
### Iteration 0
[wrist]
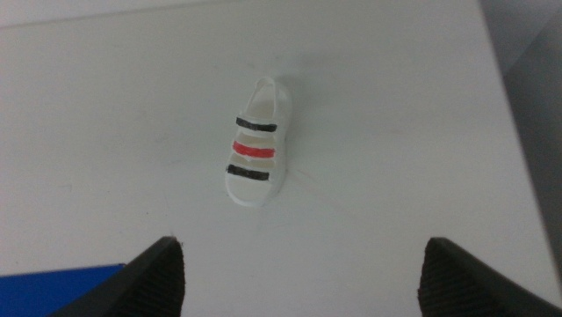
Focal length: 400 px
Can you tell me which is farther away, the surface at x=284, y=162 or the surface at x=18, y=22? the surface at x=18, y=22
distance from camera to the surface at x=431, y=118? 15.9 inches
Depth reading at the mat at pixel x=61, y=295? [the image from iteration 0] 15.4 inches

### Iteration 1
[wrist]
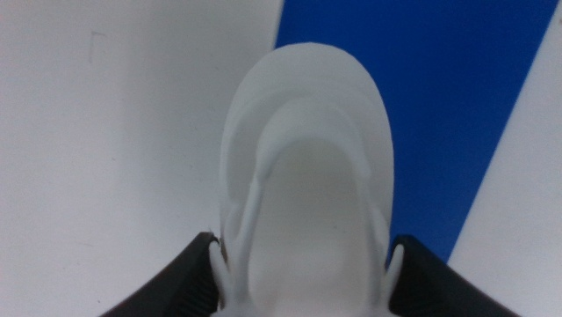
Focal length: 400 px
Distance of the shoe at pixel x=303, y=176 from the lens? 6.2 inches
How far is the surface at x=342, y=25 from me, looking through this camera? 6.3 inches
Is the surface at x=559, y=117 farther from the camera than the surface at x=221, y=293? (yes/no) yes
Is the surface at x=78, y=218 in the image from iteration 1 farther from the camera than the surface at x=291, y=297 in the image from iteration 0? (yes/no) no
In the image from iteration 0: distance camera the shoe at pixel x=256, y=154 14.3 inches
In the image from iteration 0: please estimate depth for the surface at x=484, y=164 15.0 inches
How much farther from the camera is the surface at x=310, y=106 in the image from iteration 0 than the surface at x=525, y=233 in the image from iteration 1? 10.2 inches
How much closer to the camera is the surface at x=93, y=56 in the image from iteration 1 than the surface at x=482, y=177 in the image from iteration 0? 7.7 inches
